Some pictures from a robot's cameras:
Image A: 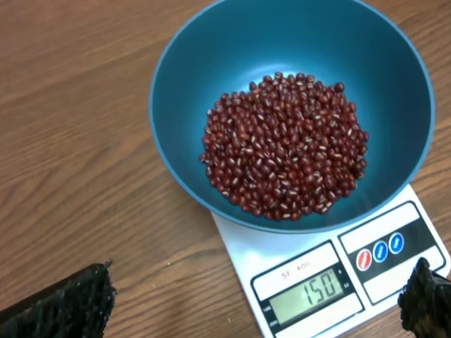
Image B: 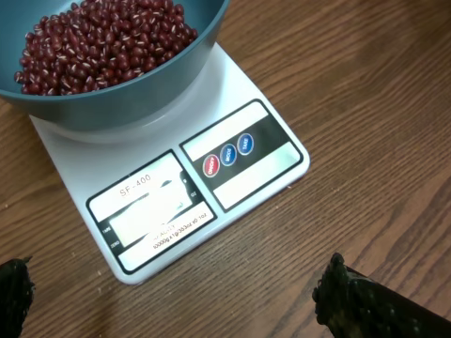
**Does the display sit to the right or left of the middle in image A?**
Right

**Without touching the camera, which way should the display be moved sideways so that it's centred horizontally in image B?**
Right

